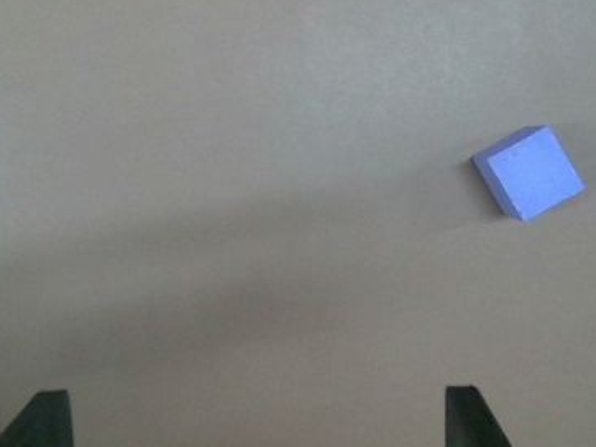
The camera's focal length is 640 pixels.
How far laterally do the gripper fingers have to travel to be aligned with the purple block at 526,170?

Right 0.200 m.

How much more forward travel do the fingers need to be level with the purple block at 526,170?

0.366 m.

